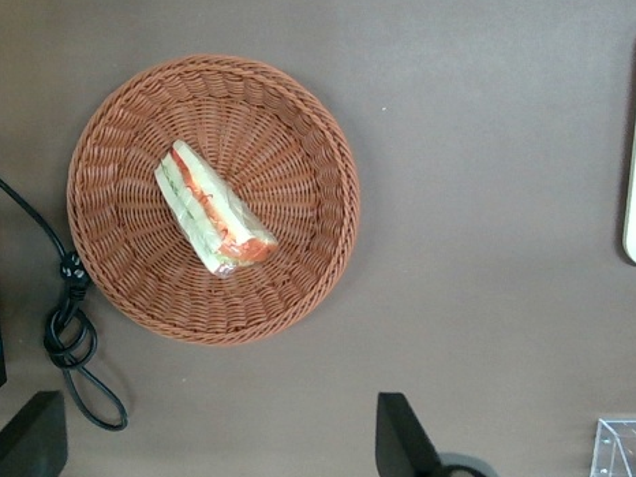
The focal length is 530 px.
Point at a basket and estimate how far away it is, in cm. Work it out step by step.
Position in the image: (265, 134)
Opposite edges: (68, 200), (358, 200)
Size in the image = 358 - 68 = 290 px
Real size: about 28.8 cm
Distance from the camera = focal length * real size / size in the image = 530 * 28.8 / 290 = 52.6 cm
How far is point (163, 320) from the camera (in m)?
0.56
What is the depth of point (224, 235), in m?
0.47
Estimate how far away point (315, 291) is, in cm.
54.5
